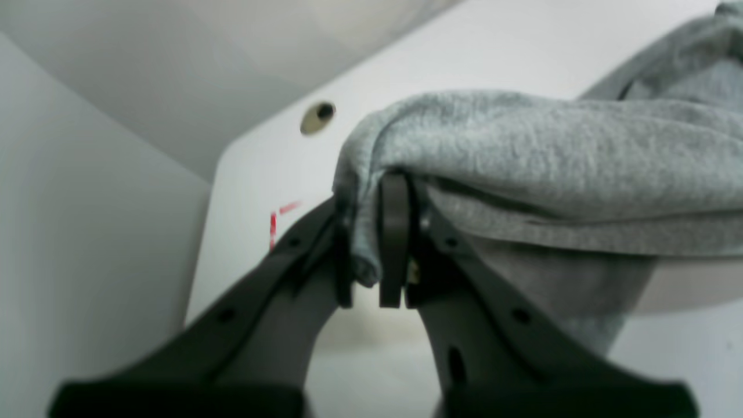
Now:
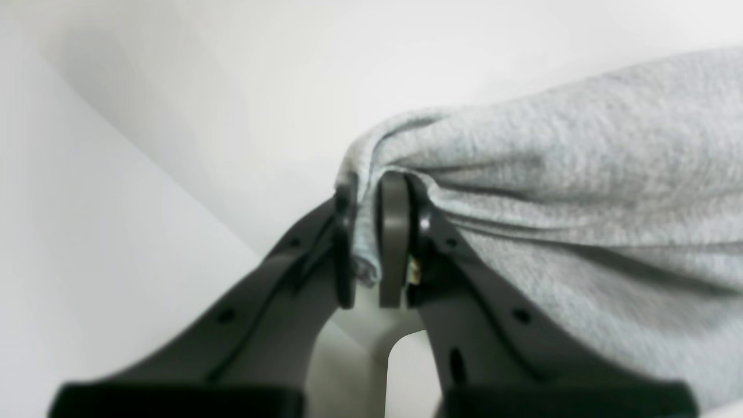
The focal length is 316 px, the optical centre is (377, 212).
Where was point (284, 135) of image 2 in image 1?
out of view
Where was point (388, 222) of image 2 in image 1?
moved
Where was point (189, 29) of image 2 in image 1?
out of view
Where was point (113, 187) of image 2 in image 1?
out of view
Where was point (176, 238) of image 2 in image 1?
out of view
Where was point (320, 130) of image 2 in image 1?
out of view
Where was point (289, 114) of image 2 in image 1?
out of view
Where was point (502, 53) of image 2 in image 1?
out of view
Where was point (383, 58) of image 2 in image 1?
out of view
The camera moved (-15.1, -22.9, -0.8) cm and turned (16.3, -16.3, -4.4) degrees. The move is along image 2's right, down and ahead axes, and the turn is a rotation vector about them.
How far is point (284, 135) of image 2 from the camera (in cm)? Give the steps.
Match in image 1: out of view, so can't triangulate
Estimated depth ≈ 54.5 cm
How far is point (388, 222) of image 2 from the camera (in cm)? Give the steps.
Match in image 1: it moved, so can't triangulate
Estimated depth ≈ 9.7 cm
